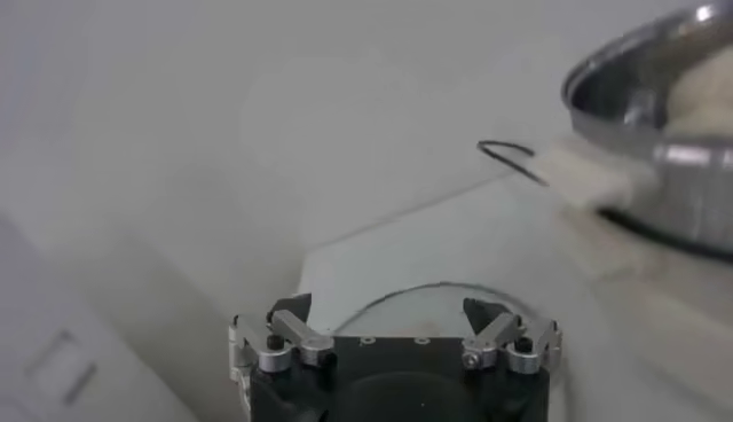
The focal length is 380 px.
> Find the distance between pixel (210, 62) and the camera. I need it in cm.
That's 54.7 centimetres.
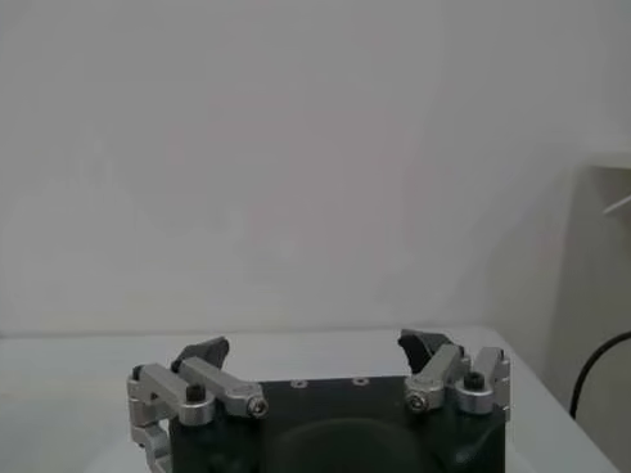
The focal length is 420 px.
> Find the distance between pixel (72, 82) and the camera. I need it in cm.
That's 52.8 centimetres.
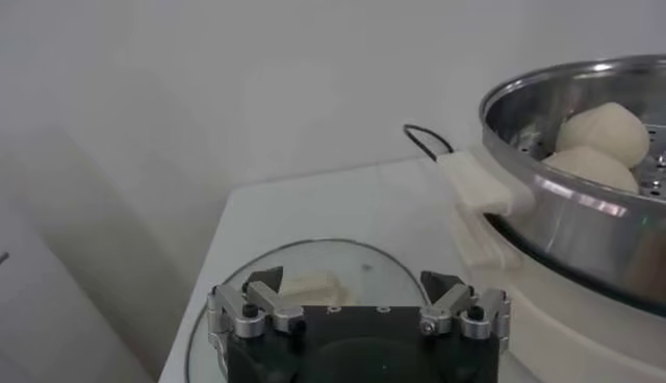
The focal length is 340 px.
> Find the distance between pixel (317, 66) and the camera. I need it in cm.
That's 57.8 centimetres.
